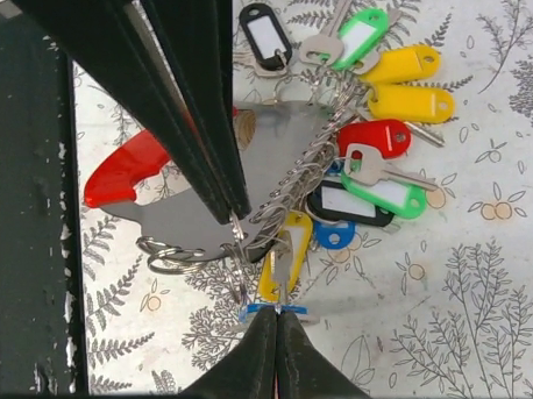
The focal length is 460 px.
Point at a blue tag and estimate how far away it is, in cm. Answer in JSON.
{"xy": [326, 234], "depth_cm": 24.2}
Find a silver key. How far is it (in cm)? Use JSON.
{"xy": [372, 170], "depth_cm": 24.6}
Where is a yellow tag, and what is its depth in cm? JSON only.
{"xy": [406, 63], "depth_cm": 25.7}
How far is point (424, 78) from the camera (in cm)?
26.0
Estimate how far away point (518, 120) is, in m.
0.25
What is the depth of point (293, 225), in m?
0.23
